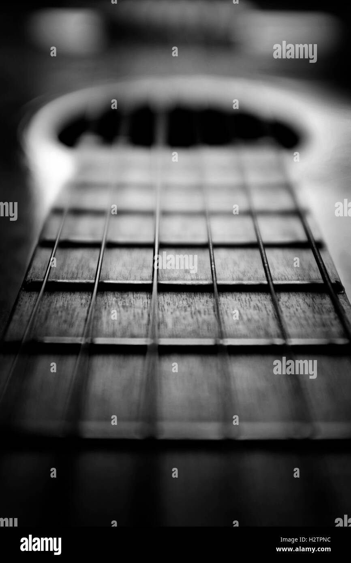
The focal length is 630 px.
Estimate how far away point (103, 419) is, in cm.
12.3
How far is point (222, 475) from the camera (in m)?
0.116
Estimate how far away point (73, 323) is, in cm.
14.1
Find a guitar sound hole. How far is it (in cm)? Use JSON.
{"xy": [180, 128], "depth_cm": 23.0}
